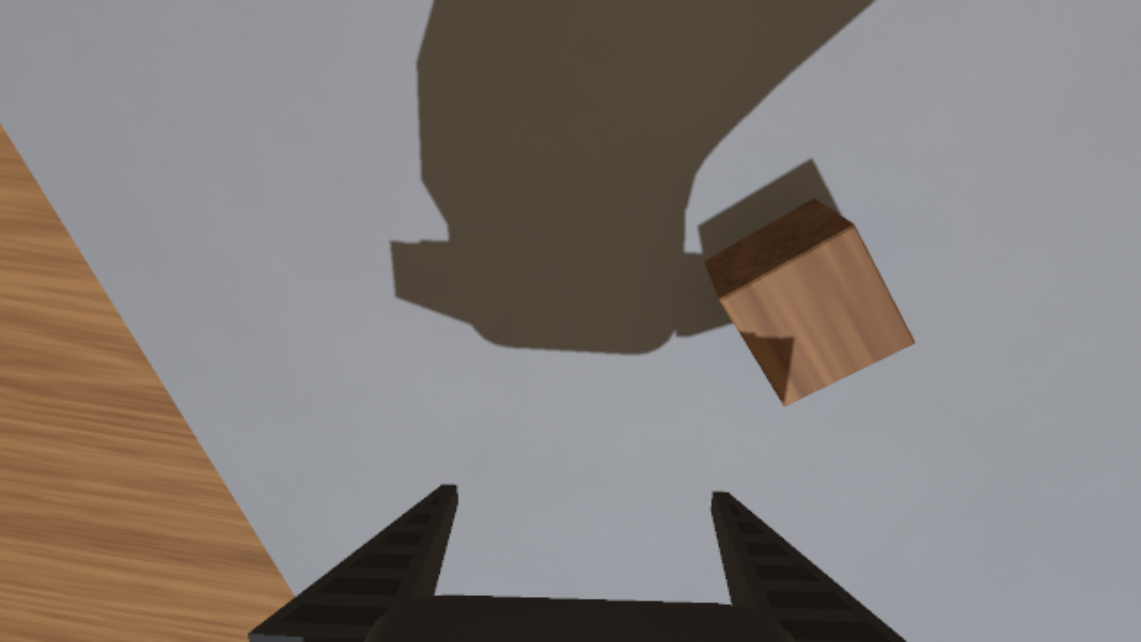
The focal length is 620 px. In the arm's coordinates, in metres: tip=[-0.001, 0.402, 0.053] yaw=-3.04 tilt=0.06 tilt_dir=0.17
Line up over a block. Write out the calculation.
Block: at (808, 300)
Spot straight below the gripper: (597, 375)
Offset right in the picture ≈ 0.056 m
Offset up in the picture ≈ 0.044 m
Picture right, in the arm's axes = (cos(yaw), sin(yaw)) = (cos(-3.04), sin(-3.04)) = (-0.995, -0.101)
Picture up, in the arm's axes = (-sin(yaw), cos(yaw)) = (0.101, -0.995)
Move = offset right × picture right + offset up × picture up = 0.056 × (-0.995, -0.101) + 0.044 × (0.101, -0.995) = (-0.051, -0.049) m
Target = tip + move = (-0.001, 0.402) + (-0.051, -0.049) = (-0.052, 0.353) m
Distance to move = √((-0.051)² + (-0.049)²) = 0.071 m
Lined up to begin with (within 0.02 m)? 0.071 ≥ 0.02, so no
